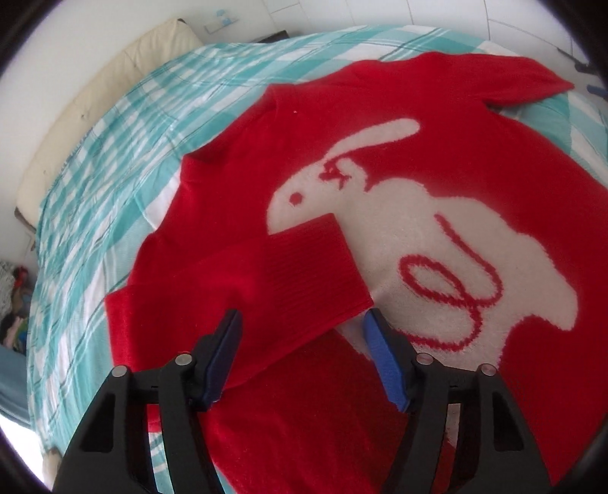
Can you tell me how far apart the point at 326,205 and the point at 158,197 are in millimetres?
229

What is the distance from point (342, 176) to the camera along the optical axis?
0.525 feet

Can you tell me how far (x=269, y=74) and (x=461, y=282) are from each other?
43.5 centimetres

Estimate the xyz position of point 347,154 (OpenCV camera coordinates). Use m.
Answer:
(0.035, -0.074, 0.166)

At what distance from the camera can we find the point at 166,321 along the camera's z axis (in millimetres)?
143

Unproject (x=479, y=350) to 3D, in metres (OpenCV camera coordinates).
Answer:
(0.082, 0.045, 0.078)

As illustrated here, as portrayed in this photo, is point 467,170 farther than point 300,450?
Yes

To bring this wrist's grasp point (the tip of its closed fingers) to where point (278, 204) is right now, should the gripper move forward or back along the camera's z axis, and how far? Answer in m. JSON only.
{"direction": "forward", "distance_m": 0.039}

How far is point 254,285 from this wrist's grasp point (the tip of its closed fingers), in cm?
3.2

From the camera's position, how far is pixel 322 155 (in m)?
0.174

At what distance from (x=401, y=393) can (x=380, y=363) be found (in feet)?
0.073

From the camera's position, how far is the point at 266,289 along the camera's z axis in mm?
132

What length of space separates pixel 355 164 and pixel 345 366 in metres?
0.134

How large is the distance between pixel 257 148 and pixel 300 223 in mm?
105

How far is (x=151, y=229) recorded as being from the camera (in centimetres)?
23.0

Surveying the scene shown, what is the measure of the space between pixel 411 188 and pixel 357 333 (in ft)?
0.309

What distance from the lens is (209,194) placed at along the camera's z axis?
0.202 meters

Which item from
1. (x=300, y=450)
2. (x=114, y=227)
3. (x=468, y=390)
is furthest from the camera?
(x=114, y=227)

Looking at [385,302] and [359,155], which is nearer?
[385,302]

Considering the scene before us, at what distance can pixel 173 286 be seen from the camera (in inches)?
6.16

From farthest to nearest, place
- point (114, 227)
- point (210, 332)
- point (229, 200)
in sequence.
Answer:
point (114, 227), point (229, 200), point (210, 332)

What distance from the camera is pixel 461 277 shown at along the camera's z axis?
3.85 inches

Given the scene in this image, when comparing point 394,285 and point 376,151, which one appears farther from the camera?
point 376,151

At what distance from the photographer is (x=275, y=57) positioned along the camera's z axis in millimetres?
396

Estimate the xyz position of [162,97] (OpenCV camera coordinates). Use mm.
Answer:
(-653, -726, 779)

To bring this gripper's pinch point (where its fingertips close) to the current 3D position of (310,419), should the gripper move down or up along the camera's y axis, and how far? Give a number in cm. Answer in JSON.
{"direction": "down", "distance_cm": 4.7}

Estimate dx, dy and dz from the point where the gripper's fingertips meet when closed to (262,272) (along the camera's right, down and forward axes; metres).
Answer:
(-0.023, -0.023, 0.007)
